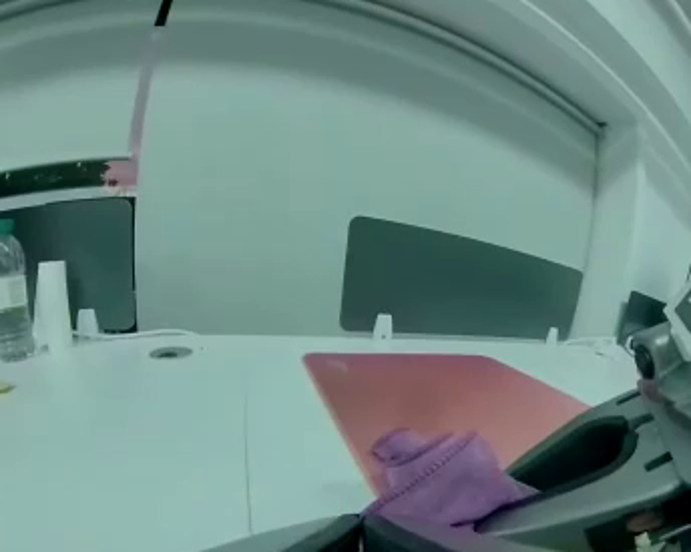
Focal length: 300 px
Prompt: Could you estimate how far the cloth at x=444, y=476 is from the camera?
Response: About 11.9 centimeters.

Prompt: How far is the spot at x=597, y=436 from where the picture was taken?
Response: Close to 11.7 centimeters.

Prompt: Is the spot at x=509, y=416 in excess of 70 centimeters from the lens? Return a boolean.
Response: false

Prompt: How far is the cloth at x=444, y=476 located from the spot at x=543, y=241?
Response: Best guess: 128.4 centimeters.

